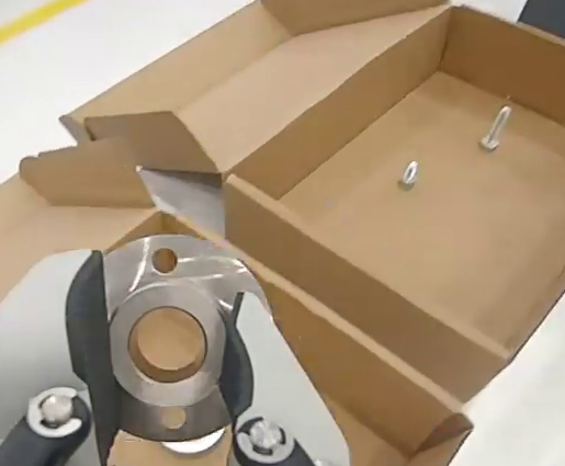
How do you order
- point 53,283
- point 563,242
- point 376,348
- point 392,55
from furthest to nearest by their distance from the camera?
point 392,55, point 563,242, point 376,348, point 53,283

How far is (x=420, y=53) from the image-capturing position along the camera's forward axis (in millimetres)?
544

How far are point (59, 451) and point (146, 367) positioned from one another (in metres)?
0.050

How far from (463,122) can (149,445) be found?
1.345ft

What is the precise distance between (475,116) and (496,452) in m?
0.322

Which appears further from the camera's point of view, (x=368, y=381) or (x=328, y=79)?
(x=328, y=79)

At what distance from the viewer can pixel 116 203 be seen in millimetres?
394

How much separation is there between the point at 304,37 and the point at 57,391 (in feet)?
2.048

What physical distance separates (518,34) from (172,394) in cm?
51.5

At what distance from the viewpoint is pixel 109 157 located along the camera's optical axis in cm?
37.3

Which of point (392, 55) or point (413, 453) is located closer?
point (413, 453)

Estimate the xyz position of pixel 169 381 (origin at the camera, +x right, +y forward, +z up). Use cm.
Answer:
(-2.7, 12.6, -3.6)

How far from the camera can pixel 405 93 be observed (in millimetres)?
561

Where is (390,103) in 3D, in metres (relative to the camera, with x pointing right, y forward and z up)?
(0.097, 0.542, 0.119)

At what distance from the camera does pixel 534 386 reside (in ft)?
1.235

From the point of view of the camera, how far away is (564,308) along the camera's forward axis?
1.378 feet

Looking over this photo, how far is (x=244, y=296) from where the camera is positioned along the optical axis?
0.426 feet

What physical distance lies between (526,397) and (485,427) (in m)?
0.038

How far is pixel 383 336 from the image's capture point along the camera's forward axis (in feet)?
1.178

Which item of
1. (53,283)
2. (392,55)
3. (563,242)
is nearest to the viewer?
(53,283)

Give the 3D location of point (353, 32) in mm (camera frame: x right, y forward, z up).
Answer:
(69, 587, 201)

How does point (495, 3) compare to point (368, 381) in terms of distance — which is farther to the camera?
point (495, 3)

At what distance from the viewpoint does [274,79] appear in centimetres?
56.4
